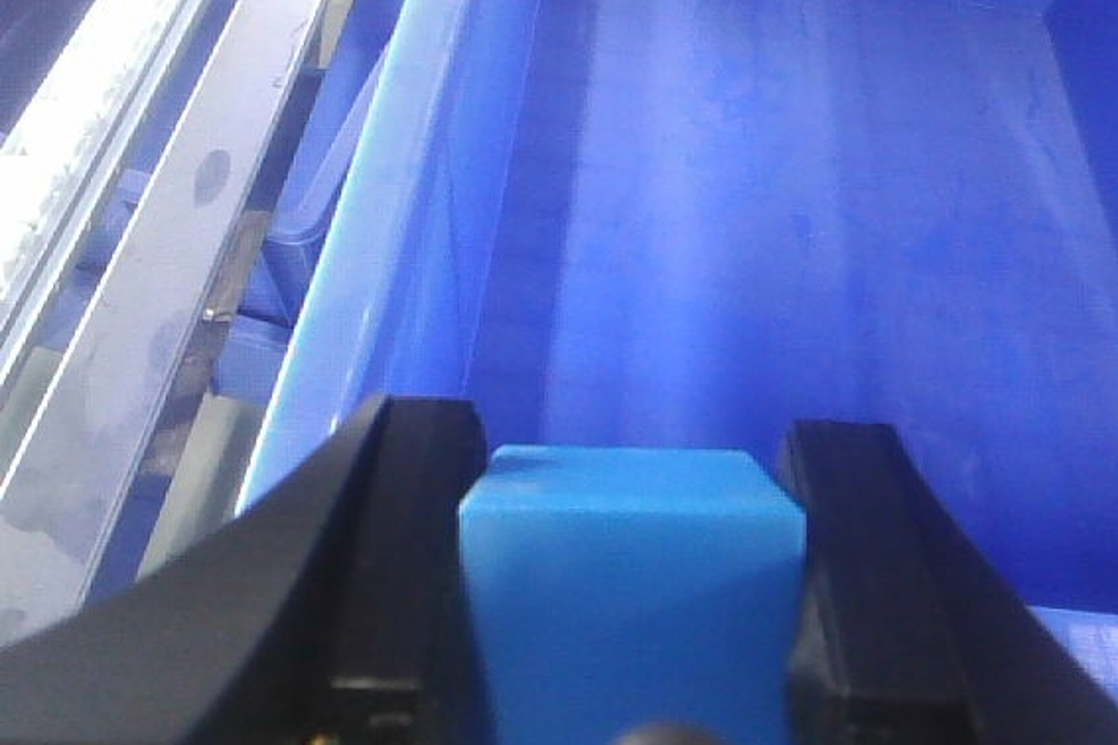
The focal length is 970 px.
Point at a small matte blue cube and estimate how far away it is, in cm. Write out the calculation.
Position in the image: (631, 611)
Endpoints: (632, 450), (632, 728)
Size in pixels = 728 - 450 = 278 px
Real size ≈ 2.9 cm
Depth = focal length * real size / size in pixels = 970 * 2.9 / 278 = 10.1 cm
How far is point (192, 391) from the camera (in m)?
0.376
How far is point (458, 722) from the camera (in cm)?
9.6
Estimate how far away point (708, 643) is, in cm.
9.6
